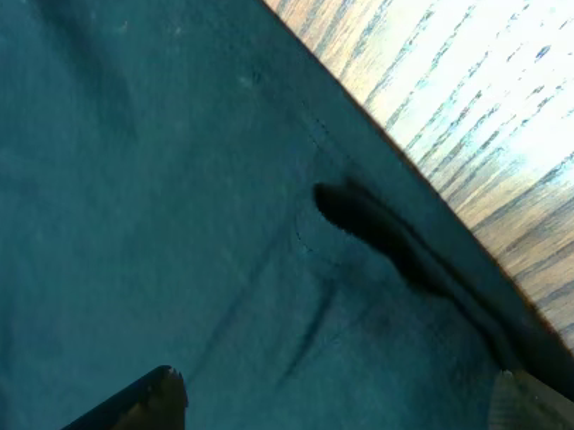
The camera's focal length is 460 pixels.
Q1. Tell me how far into the scene the spot at pixel column 216, row 23 sits, measured from the camera. No need to be exact. Tell me briefly.
A1. 159 mm, roughly.

Q2. Give the 3D distance separating the spot at pixel column 468, row 426 and the spot at pixel column 168, row 216. No need to be exact. Answer in a sentence.
A2. That's roughly 139 mm.

Q3. Please report the distance between the lens and the spot at pixel column 168, row 216. No need to be exact. Tell me briefly.
A3. Roughly 199 mm from the viewpoint.

Q4. What depth does the camera see the spot at pixel column 532, row 368 at? No need to be exact. Tell me briefly.
A4. 121 mm or so.

Q5. Is it the spot at pixel column 14, row 191 or the spot at pixel column 468, row 426 that's farther from the camera? Answer in a sentence.
A5. The spot at pixel column 14, row 191, it's more distant.

Q6. How far back from the lens is the spot at pixel column 309, row 96? No need to be exact. Tell me briefly.
A6. Depth: 145 mm.

Q7. Where along the depth axis is the spot at pixel column 432, row 76, counting from the camera? No need to be exact. Tell me briefly.
A7. About 121 mm.

Q8. how far between the spot at pixel column 309, row 96 and the spot at pixel column 14, row 191
No need to be exact. Tell me briefly.
A8. approx 211 mm

